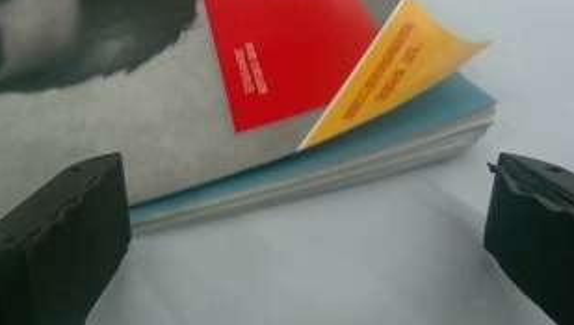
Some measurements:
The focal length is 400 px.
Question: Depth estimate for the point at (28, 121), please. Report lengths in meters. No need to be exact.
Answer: 0.11 meters

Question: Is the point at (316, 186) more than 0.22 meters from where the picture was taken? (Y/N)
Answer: N

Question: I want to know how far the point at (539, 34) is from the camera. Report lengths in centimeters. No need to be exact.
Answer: 13 centimeters

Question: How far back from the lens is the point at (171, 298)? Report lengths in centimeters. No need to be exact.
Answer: 10 centimeters

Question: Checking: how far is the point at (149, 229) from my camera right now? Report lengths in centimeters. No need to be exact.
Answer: 11 centimeters

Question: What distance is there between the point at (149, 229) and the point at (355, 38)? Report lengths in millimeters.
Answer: 86 millimeters

